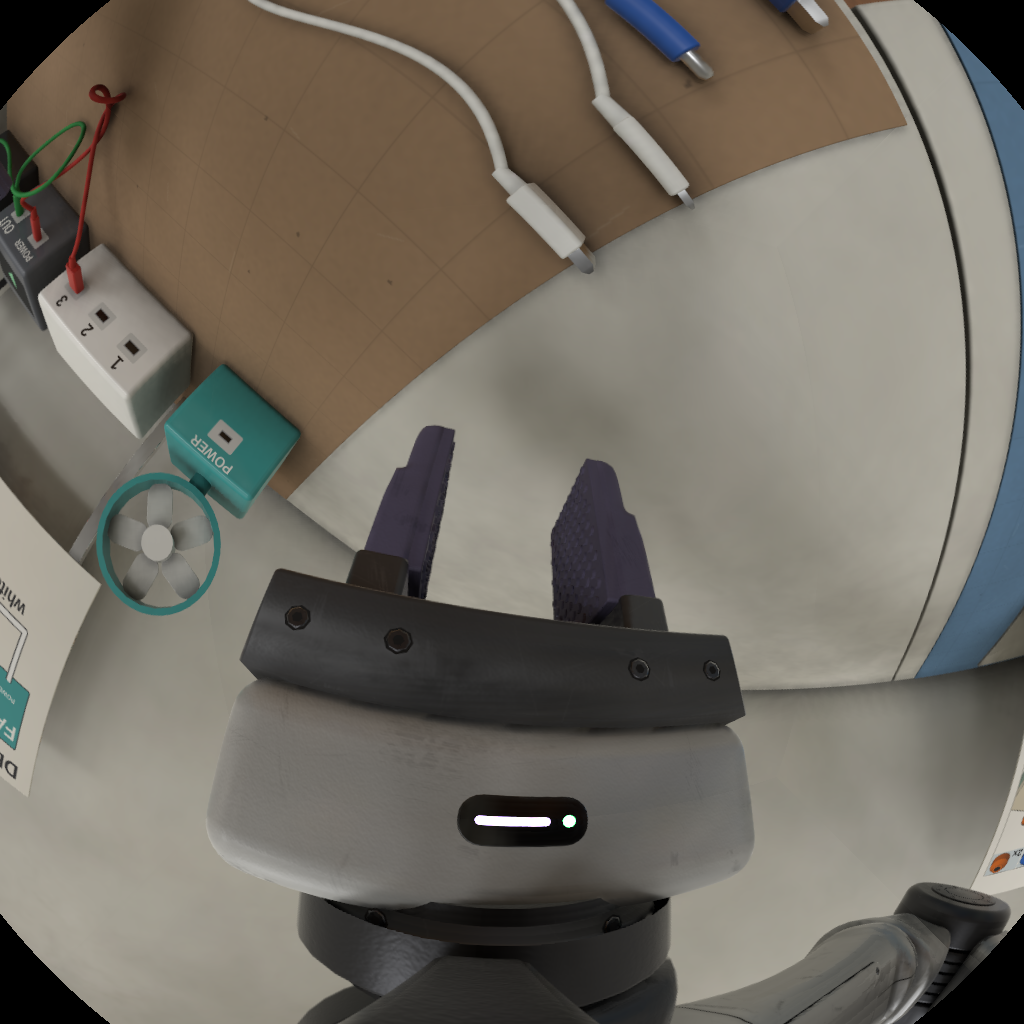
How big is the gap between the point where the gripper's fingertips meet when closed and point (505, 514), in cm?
13.9

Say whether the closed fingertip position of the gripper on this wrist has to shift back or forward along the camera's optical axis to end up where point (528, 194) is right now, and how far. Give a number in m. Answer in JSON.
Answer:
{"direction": "back", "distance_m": 0.043}

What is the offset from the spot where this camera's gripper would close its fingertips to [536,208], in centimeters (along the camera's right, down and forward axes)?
(0.8, -8.0, -4.0)

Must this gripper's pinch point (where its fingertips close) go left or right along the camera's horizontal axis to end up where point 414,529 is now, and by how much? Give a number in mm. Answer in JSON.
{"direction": "left", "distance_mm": 20}

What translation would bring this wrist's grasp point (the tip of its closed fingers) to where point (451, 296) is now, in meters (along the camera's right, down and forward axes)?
(-0.024, -0.080, 0.012)

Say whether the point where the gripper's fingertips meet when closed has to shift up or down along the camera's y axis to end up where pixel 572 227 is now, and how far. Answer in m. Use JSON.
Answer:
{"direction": "up", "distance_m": 0.080}

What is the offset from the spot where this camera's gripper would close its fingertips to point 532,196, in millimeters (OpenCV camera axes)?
(7, -83, -43)

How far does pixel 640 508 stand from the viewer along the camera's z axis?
0.705 feet

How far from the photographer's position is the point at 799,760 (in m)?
0.318

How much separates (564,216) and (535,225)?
13 millimetres

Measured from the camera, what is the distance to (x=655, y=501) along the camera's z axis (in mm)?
206

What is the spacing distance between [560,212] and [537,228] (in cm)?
1.2

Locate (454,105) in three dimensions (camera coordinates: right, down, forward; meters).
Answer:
(-0.018, -0.130, 0.076)

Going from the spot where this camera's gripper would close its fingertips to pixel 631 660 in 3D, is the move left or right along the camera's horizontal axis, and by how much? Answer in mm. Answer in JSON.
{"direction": "right", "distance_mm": 23}

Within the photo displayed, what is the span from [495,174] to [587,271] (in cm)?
4.3

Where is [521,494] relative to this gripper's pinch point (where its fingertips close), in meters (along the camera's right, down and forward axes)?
(0.007, -0.002, 0.113)

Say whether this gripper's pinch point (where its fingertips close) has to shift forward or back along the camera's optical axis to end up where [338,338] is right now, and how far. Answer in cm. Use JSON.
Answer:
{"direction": "forward", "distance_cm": 4.9}

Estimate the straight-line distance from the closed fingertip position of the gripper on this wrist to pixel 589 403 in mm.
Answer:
66

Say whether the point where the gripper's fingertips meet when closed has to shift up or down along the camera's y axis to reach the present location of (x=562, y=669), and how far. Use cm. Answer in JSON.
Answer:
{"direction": "down", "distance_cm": 3.5}

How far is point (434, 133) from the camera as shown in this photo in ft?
0.281
